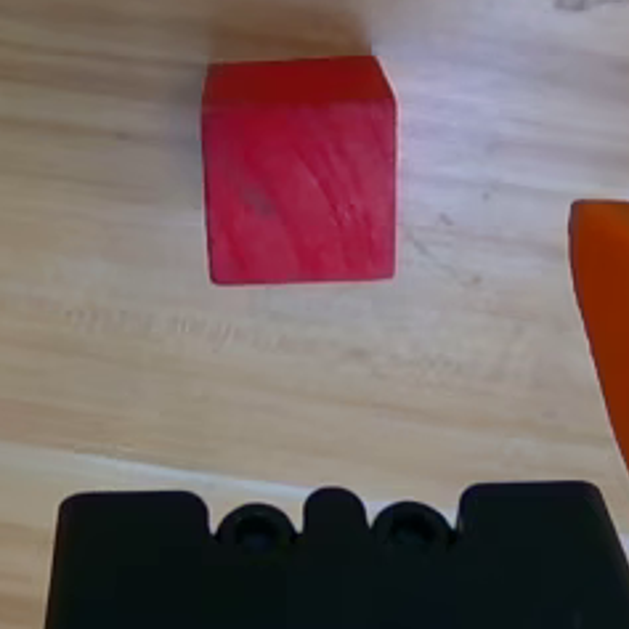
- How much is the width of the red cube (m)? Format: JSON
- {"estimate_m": 0.038}
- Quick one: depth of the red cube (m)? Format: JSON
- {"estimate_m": 0.212}
